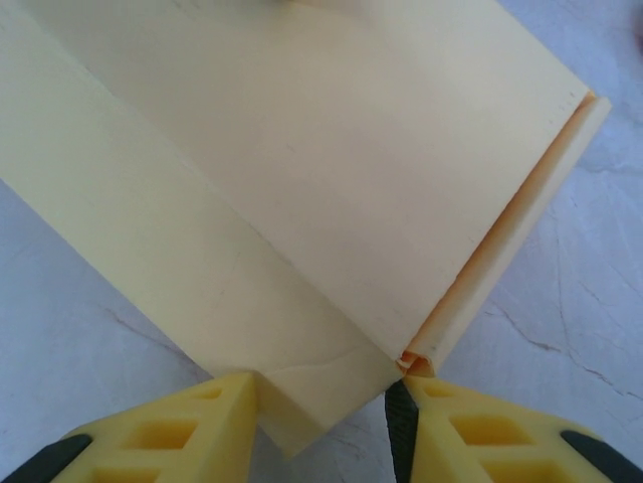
- the surface at [411, 272] depth value: 8.4 centimetres
- estimated 3D distance, the surface at [109, 113] to the surface at [469, 245]: 8.2 centimetres
- depth diff the surface at [547, 247] - the surface at [109, 113]: 6.6 centimetres
- the surface at [22, 446] vs the surface at [123, 447] closest: The surface at [123, 447]
- viewer distance to the surface at [469, 245]: 8.9 centimetres
- viewer distance to the surface at [158, 70]: 8.0 centimetres
